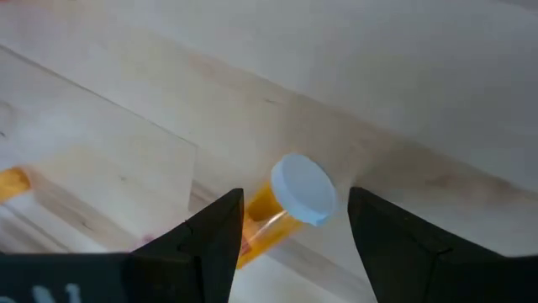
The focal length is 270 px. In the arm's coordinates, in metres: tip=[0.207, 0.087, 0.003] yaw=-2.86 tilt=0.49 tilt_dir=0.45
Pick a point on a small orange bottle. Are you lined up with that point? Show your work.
Small orange bottle: pixel (290, 202)
Going straight down, the gripper lands at: (299, 200)
Gap right in the image: about -0.001 m
Gap up in the image: about 0.002 m
Image right, in the arm's axes = (cos(yaw), sin(yaw)) = (cos(-2.86), sin(-2.86)) = (-0.961, -0.278)
Image up, in the arm's axes = (-sin(yaw), cos(yaw)) = (0.278, -0.961)
Move = gap right * image right + gap up * image up = -0.001 * (-0.961, -0.278) + 0.002 * (0.278, -0.961) = (0.002, -0.002) m
Target = tip + move = (0.207, 0.087) + (0.002, -0.002) = (0.209, 0.085) m
Distance to move = sqrt(0.002^2 + (-0.002)^2) = 0.003 m
Lined up (within 0.02 m)? 0.003 < 0.02, so yes
